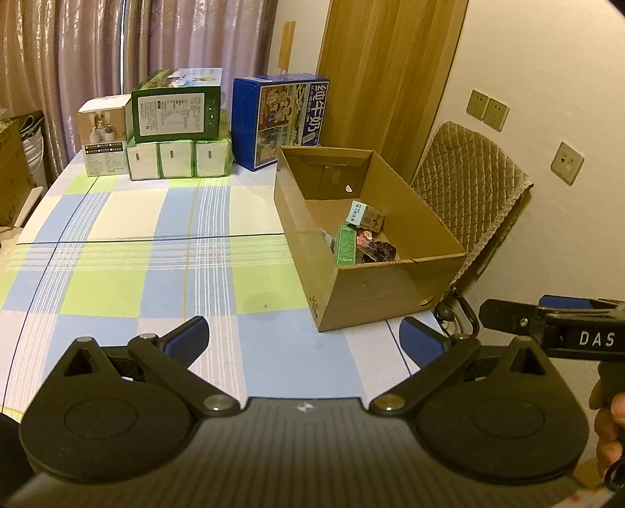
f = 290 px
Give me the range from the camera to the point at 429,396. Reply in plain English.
I'd estimate 6.3 centimetres.
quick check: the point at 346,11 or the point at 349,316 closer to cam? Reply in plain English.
It's the point at 349,316.
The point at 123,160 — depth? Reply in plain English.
Roughly 60.3 centimetres from the viewpoint.
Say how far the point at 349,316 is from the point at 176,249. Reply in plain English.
They're about 31.6 centimetres apart.
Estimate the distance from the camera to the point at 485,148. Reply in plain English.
Close to 74.0 centimetres.
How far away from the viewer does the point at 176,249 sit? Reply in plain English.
It's roughly 48.5 centimetres from the lens.
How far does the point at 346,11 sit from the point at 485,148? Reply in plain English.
roughly 59.0 centimetres
